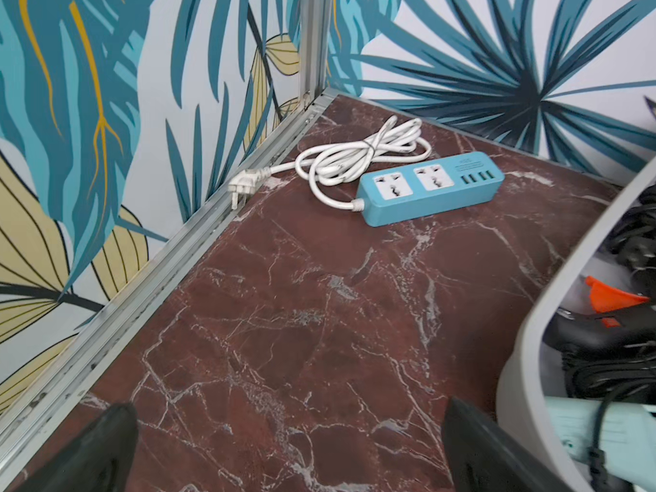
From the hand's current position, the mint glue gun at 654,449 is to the right.
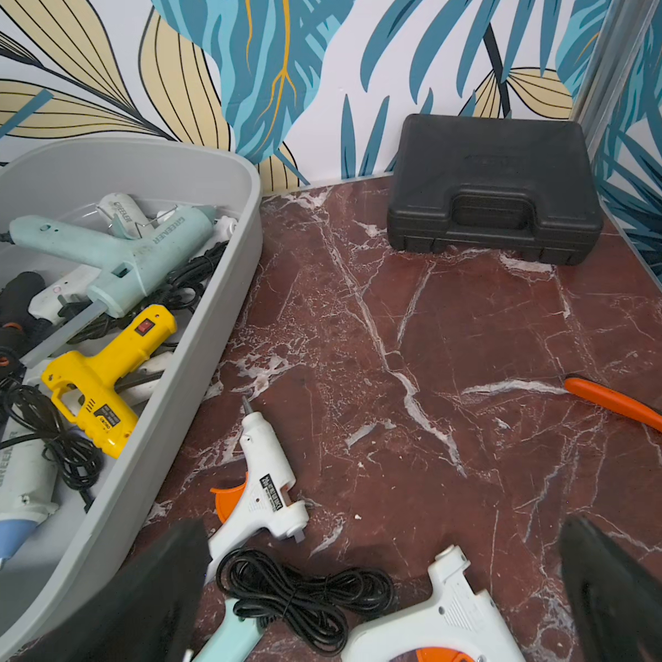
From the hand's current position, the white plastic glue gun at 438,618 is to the right.
